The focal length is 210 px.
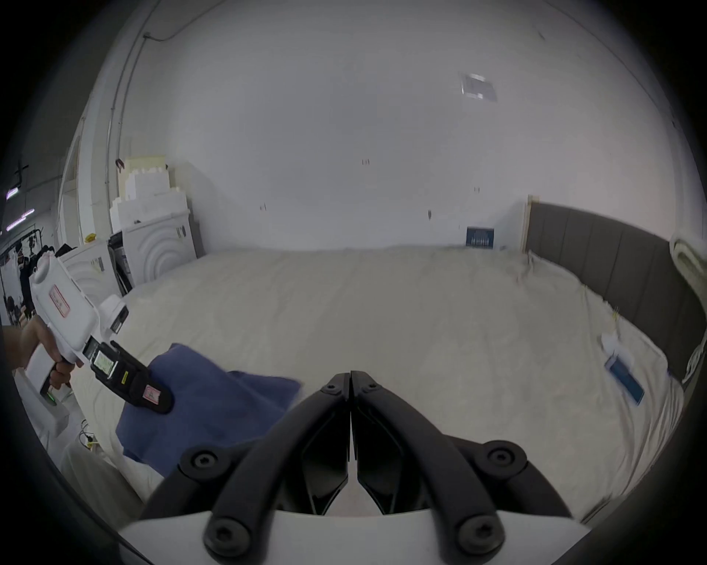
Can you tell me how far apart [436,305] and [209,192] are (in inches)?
62.25

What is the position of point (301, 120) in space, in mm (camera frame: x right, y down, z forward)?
(-301, -921, 931)

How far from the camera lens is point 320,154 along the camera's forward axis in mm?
1007

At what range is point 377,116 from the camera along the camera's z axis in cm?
87.5

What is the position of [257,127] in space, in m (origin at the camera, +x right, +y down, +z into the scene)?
(-0.590, -0.956, 0.964)

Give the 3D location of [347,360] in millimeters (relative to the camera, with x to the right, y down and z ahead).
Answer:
(-12, 142, 364)

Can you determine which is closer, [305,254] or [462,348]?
[462,348]

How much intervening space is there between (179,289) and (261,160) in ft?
2.893

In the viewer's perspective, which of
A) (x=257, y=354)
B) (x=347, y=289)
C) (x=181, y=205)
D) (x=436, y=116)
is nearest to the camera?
(x=257, y=354)

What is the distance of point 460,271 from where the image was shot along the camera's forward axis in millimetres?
704

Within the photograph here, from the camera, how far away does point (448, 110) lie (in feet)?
2.608

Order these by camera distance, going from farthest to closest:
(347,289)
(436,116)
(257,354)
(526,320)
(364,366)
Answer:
(436,116) > (347,289) > (526,320) > (257,354) > (364,366)

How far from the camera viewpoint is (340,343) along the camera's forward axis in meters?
0.409

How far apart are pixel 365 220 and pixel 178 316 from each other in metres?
0.981

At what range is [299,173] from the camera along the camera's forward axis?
106.4 centimetres

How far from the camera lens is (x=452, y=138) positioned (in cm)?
86.2

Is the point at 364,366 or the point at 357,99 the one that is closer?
the point at 364,366

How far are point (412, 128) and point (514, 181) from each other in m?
0.655

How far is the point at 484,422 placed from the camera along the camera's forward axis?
0.722 feet

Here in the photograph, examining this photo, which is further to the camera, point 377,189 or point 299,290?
point 377,189

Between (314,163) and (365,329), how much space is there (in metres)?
0.995

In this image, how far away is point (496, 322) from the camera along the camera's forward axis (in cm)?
42.0

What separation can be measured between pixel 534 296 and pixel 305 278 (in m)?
0.773
